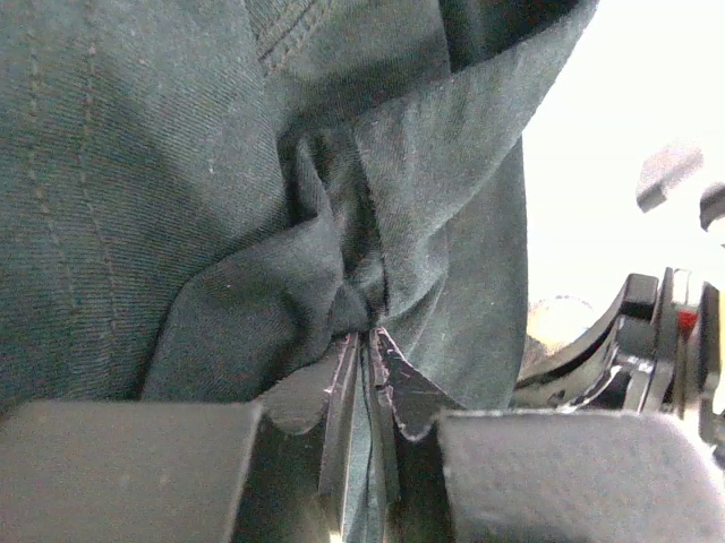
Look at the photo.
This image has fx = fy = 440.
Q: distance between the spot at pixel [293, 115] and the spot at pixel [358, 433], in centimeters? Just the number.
10.7
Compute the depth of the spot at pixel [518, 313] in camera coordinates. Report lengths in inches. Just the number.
6.8
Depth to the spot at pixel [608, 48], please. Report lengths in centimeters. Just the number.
20.9
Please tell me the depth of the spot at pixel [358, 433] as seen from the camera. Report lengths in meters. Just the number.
0.152
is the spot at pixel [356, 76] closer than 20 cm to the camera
Yes
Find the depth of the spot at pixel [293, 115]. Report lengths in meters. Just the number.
0.093
